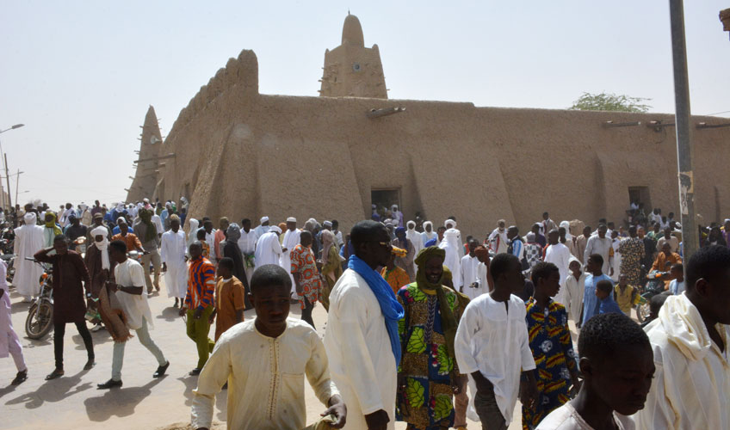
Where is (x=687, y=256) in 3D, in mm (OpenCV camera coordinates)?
(3034, 393, 5797)

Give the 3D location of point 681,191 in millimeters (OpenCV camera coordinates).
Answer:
(3032, -227, 5902)

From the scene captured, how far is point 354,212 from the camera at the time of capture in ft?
59.7

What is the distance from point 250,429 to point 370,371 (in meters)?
0.80

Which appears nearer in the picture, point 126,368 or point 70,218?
point 126,368

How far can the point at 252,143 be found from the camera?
17.5 metres

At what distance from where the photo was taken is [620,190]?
23.2 meters

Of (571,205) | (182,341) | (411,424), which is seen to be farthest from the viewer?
(571,205)

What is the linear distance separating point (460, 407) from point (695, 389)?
289 centimetres

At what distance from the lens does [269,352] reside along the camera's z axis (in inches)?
114

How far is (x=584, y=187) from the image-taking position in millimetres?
22984

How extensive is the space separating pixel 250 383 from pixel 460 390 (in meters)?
2.04

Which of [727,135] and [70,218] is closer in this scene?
[70,218]

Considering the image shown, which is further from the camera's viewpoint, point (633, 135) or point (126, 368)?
point (633, 135)

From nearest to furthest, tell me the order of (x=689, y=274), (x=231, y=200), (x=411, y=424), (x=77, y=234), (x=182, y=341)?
(x=689, y=274) < (x=411, y=424) < (x=182, y=341) < (x=77, y=234) < (x=231, y=200)

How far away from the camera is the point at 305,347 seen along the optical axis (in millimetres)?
2967

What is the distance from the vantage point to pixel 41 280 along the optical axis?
9938 mm

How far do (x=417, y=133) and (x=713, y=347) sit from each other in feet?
58.7

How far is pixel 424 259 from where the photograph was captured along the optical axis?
4.33m

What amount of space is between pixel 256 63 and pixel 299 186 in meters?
3.68

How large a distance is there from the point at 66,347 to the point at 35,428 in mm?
3258

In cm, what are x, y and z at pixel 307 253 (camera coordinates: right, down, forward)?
(-81, 54, 871)

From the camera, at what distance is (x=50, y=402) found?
6449 mm
